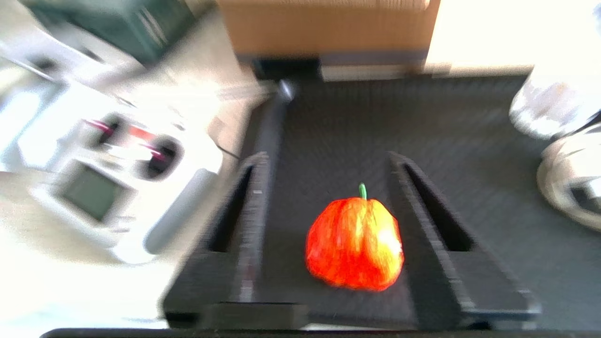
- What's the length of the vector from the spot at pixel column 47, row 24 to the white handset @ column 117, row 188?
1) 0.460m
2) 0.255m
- 1
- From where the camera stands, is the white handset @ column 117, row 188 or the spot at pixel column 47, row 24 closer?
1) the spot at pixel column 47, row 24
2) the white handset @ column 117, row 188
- 2
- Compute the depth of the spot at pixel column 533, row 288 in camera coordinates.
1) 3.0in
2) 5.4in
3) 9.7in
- 3
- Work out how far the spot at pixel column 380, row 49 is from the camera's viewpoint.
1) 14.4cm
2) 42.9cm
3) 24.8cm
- 2
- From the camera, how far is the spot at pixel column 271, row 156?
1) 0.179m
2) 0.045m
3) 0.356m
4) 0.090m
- 3
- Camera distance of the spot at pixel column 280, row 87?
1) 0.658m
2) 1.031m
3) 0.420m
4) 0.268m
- 3
